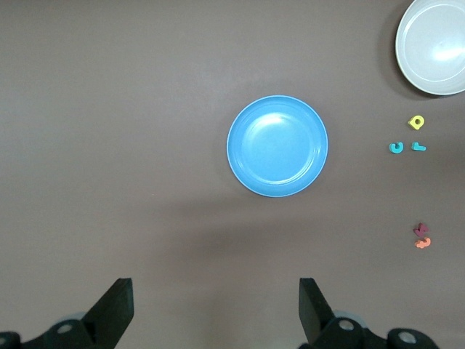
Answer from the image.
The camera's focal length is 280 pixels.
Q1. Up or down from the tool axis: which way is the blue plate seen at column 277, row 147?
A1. up

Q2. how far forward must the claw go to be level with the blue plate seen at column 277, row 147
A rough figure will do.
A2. 41 centimetres

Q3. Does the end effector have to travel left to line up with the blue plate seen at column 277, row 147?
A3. no

